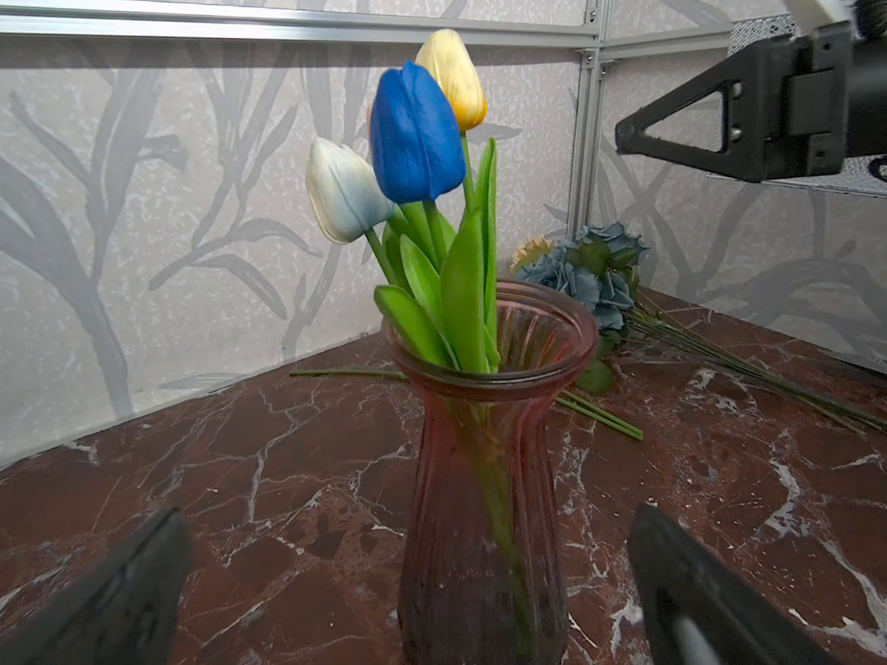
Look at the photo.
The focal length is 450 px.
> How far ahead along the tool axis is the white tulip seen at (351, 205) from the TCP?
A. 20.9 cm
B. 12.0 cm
B.
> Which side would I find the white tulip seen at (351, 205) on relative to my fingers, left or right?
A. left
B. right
A.
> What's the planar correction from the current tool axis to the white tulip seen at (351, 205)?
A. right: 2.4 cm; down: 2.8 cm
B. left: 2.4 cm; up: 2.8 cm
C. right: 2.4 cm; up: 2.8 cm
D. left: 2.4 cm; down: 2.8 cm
B.
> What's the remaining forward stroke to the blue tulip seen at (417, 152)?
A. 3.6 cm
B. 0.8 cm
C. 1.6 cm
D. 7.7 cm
D.
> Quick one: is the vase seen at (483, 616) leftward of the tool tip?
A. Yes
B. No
B.
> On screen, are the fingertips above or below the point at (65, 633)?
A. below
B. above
B.
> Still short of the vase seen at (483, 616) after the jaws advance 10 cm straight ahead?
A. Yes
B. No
B.
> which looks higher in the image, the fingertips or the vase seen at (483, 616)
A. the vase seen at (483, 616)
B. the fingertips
B.
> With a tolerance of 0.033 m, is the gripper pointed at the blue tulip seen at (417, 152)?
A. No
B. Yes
A.
